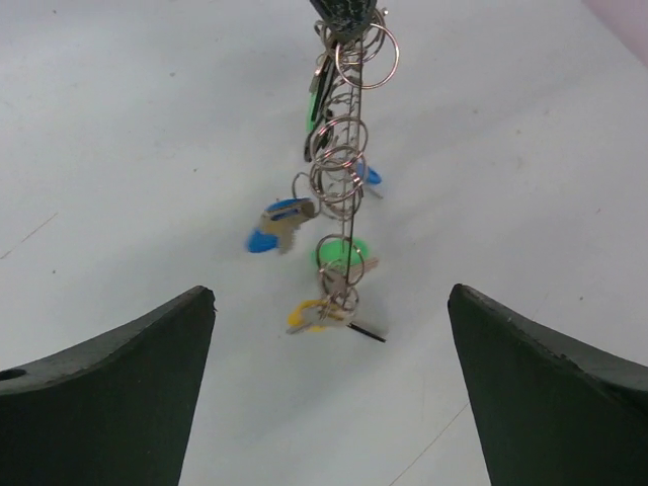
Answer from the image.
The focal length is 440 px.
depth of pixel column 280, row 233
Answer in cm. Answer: 31.5 cm.
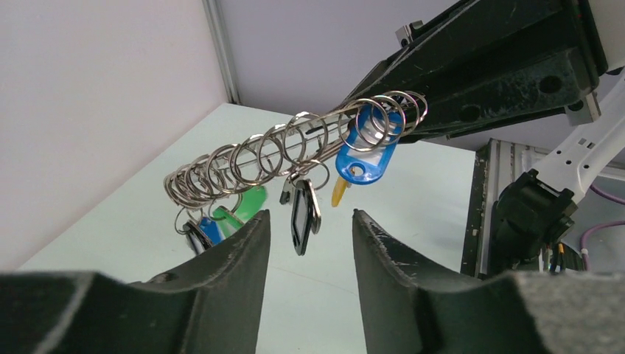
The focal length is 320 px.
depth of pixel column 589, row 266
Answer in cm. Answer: 49.2 cm.
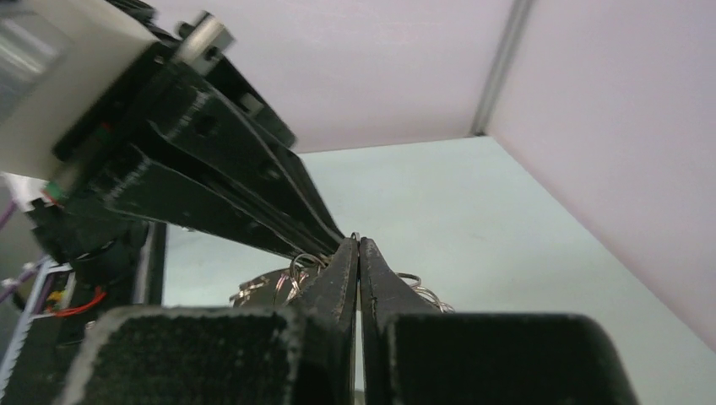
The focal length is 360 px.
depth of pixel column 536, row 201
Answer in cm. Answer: 71.0 cm.
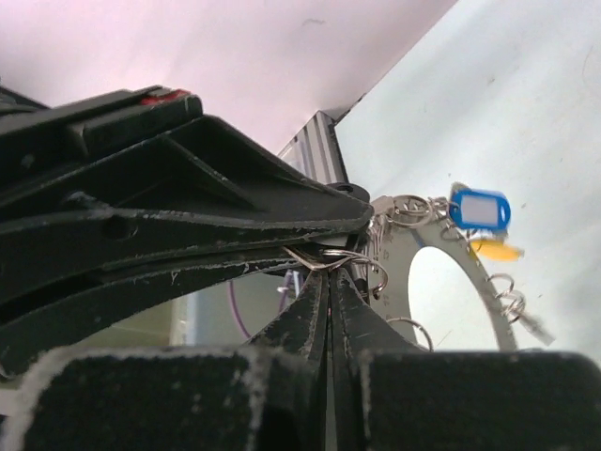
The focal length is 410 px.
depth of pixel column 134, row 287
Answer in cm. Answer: 13.4 cm.
